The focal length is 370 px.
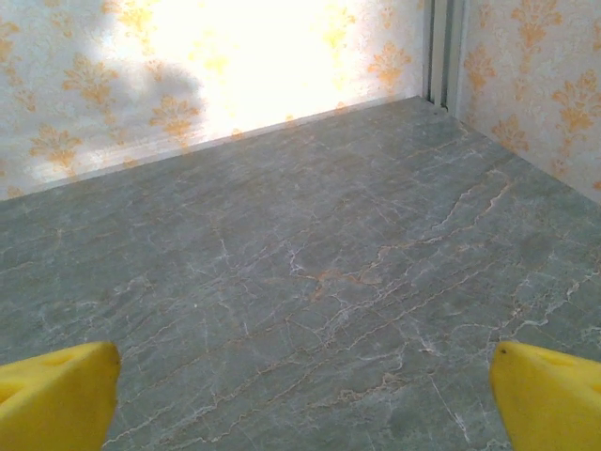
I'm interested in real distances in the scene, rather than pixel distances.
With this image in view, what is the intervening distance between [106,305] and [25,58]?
0.991 ft

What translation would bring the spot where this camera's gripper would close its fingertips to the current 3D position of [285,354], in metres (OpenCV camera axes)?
(-0.011, 0.040, 0.114)

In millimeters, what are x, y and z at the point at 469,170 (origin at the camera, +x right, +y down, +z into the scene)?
(146, -46, 324)

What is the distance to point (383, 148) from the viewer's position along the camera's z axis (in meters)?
0.380

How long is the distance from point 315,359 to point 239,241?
0.409 feet

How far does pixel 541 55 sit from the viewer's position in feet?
1.107

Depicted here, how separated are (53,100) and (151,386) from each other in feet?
1.198

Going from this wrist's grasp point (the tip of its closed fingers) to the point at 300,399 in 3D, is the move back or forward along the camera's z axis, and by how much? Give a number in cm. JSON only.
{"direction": "forward", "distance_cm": 9.2}

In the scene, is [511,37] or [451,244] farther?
[511,37]

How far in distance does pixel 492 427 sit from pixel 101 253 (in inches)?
11.97

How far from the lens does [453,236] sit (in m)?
0.262

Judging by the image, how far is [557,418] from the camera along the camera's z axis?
0.071 metres

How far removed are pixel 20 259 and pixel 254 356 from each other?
10.02 inches

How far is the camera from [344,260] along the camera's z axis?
26.0 cm

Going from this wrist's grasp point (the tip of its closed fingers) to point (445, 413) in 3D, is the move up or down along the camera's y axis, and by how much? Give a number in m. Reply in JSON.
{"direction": "down", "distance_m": 0.054}

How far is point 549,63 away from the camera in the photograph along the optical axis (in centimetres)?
33.0

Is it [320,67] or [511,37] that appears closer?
[511,37]

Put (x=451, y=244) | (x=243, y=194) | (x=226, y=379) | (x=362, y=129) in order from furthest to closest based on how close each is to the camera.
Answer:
(x=362, y=129)
(x=243, y=194)
(x=451, y=244)
(x=226, y=379)

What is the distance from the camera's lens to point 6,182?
44.3 cm

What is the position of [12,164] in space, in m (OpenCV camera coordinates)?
(-0.349, -0.069, 0.435)

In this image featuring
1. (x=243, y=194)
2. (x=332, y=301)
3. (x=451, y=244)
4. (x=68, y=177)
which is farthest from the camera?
(x=68, y=177)

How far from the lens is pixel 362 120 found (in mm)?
442

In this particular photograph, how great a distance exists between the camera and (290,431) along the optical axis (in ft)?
0.570

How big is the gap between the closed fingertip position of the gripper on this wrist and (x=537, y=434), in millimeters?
53

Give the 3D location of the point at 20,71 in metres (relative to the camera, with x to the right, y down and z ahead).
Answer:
(-0.302, -0.160, 0.387)

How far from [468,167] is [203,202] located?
0.247 meters
